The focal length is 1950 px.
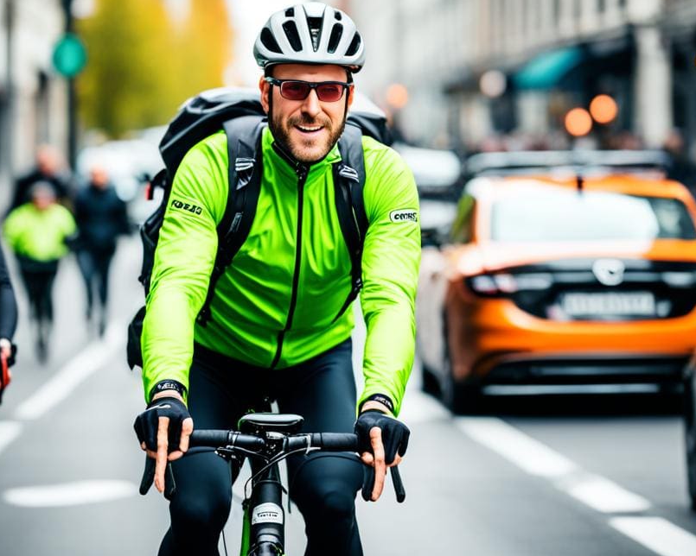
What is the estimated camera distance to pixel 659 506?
29.5 ft

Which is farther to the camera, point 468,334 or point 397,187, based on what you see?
point 468,334

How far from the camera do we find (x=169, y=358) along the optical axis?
4.41 meters

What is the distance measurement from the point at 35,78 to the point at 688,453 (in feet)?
149

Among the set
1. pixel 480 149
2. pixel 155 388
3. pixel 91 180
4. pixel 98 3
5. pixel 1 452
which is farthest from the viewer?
pixel 98 3

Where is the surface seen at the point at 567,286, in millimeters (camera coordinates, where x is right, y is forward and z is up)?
(1358, 12063, -51)

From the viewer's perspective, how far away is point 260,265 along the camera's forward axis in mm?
4913

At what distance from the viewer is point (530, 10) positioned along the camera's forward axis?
57676mm

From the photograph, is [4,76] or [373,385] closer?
[373,385]

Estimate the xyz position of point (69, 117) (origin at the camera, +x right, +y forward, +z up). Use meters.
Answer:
(-5.06, 35.39, 2.91)

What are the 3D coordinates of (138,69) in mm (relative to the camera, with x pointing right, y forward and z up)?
(-7779, 72392, 7763)

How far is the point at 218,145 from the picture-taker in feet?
16.2

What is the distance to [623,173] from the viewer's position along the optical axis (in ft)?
47.1

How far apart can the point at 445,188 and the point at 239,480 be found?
23977 mm

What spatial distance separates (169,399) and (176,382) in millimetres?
107

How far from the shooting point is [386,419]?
4.26 meters

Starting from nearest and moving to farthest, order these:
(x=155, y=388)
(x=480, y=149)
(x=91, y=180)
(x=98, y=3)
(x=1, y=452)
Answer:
(x=155, y=388), (x=1, y=452), (x=91, y=180), (x=480, y=149), (x=98, y=3)

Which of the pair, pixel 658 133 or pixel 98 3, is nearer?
pixel 658 133

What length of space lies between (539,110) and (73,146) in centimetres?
2449

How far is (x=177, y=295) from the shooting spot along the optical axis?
4542 mm

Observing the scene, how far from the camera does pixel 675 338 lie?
12147 mm

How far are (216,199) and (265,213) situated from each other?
0.46 feet

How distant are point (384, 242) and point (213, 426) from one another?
0.64m
